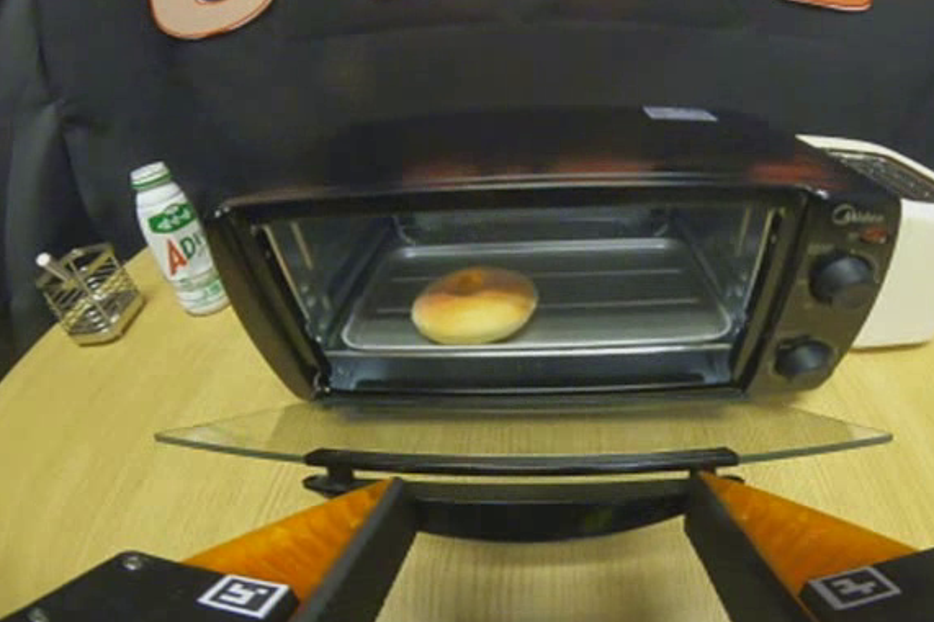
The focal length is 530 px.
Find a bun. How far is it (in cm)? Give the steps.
Location: (475, 303)
Endpoints: (413, 306), (537, 306)
Apparent size = 537 - 413 = 124 px
Physical size ~ 7.8 cm
Distance from the camera = focal length * physical size / apparent size = 530 * 7.8 / 124 = 33.3 cm
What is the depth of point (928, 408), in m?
0.33
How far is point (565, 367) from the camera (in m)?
0.33
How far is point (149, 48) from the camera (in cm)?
60.3
